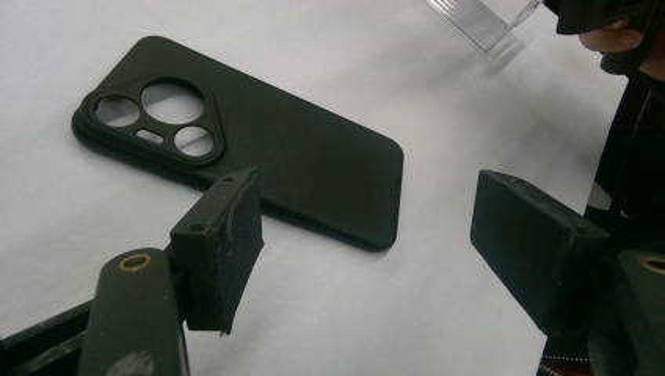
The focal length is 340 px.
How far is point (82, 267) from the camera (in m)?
0.13
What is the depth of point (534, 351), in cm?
19.3
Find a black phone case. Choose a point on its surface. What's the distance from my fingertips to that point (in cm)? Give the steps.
Where the fingertips would meet: pixel (363, 207), depth: about 11.2 cm
Black phone case: pixel (328, 163), depth: about 18.8 cm
Ahead = object depth - fingertip depth = 18.8 - 11.2 = 7.6 cm
Right of the fingertips: about -1.2 cm
Down from the fingertips: about -2.0 cm
Total distance = sqrt(ahead^2 + right^2 + down^2) = sqrt(7.6^2 + (-1.2)^2 + (-2.0)^2) = 7.9 cm
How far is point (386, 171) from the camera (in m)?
0.20
